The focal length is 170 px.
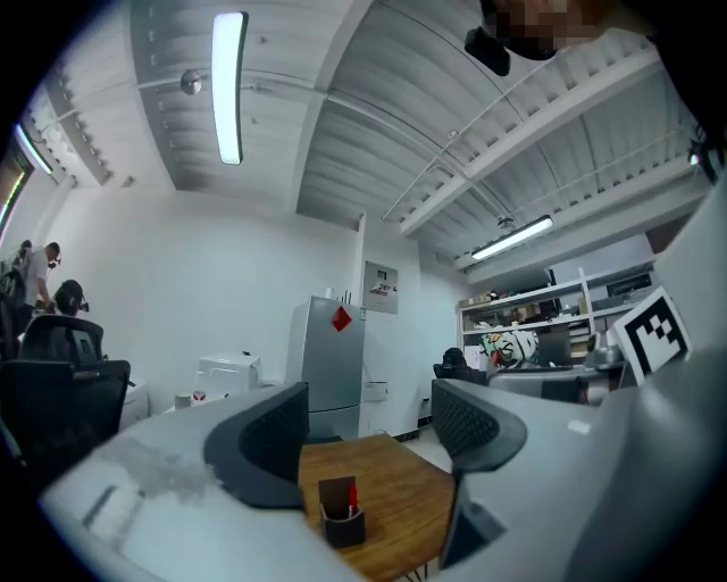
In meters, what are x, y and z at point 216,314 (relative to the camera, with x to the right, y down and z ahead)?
(-1.443, 0.176, 1.311)

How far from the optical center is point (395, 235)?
2.258 meters

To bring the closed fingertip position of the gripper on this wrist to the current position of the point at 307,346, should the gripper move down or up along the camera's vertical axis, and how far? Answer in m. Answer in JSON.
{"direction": "down", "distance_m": 0.292}

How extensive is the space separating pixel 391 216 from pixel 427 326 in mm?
1639

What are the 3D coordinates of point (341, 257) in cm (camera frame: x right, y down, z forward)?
(-33.1, -46.7, 204.6)

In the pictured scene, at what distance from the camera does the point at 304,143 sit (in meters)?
1.093

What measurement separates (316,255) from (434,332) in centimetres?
196.2

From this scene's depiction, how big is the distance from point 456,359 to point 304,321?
5.204ft

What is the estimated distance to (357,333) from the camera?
1.369 meters

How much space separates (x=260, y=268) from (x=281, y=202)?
0.904 metres

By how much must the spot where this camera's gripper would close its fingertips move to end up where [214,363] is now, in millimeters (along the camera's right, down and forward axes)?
(-815, 300, 574)

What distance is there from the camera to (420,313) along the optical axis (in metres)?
2.151

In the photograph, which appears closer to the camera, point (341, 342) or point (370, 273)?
point (341, 342)

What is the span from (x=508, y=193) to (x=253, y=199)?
302.4 centimetres

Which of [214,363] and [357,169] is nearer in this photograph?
[214,363]

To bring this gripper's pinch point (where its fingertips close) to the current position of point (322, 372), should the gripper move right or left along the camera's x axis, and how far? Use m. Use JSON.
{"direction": "left", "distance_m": 0.336}

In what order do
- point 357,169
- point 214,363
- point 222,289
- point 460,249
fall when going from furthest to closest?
point 460,249 → point 357,169 → point 222,289 → point 214,363

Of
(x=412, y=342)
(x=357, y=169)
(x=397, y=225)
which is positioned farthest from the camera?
(x=397, y=225)

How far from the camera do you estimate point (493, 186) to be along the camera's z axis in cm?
147.4

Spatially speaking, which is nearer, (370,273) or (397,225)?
(370,273)

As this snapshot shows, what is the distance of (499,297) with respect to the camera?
7.499ft

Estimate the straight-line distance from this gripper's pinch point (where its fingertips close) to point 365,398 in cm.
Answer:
175.4

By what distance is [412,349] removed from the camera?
77.86 inches

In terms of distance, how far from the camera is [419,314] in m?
2.140

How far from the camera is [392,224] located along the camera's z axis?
228.7 centimetres

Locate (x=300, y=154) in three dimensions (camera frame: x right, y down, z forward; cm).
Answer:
(-59.1, -123.3, 118.3)

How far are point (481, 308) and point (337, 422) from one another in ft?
8.333
